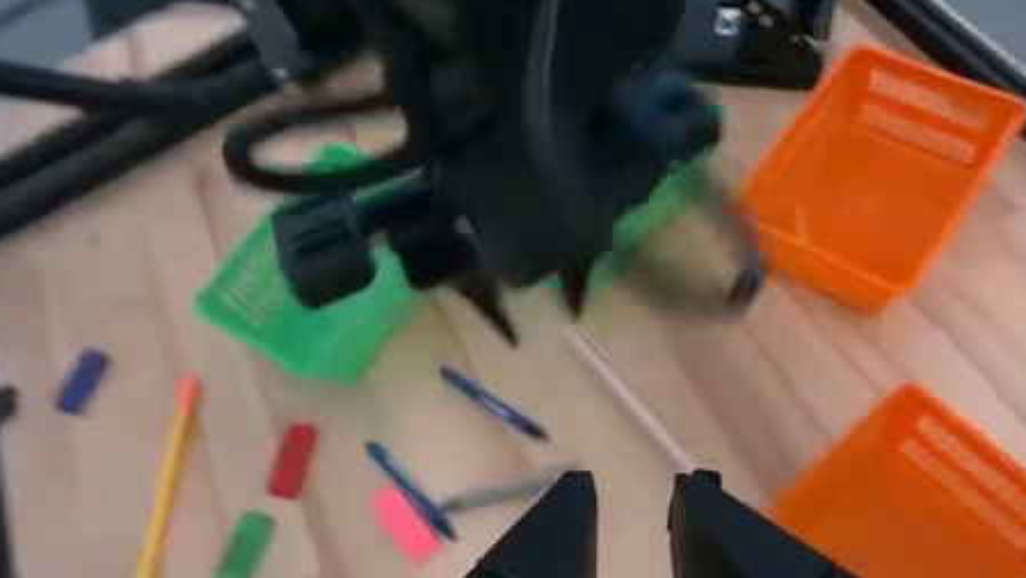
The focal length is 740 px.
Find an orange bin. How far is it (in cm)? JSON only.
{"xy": [867, 179], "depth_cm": 49.1}
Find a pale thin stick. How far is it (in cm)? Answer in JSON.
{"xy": [579, 339], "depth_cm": 48.2}
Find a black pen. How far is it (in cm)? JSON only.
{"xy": [462, 382], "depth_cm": 48.1}
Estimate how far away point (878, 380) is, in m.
0.435
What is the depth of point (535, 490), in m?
0.447
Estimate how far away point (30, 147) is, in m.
0.641
